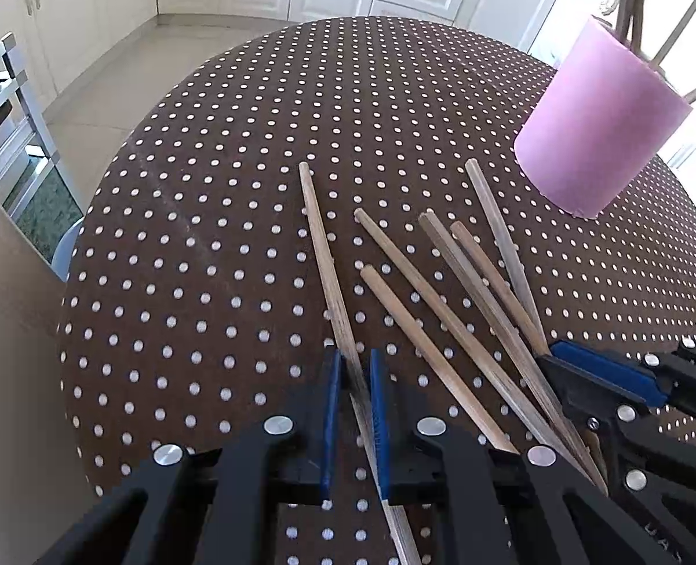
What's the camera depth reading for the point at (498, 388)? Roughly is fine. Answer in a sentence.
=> It's about 130 mm away.
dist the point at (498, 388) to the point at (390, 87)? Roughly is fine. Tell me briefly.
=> Roughly 195 mm.
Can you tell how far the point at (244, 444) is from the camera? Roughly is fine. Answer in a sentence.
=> The camera is 71 mm from the point at (244, 444).
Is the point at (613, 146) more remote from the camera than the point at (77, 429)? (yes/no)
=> yes
